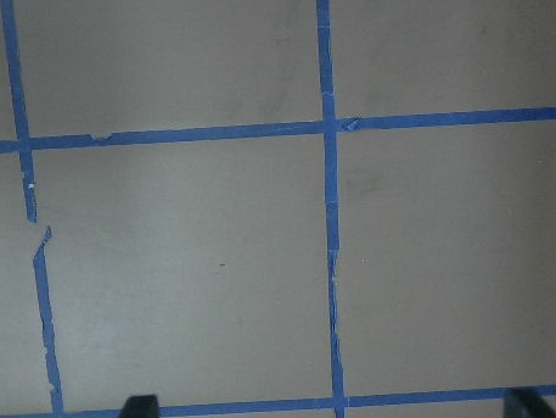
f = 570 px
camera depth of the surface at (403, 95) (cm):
44.5
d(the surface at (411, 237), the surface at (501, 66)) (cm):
15.2
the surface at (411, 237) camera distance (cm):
46.6
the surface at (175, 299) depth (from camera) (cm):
47.8
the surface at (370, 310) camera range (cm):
47.9
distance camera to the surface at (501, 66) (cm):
44.0
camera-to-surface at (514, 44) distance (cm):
43.7
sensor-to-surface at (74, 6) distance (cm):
43.3
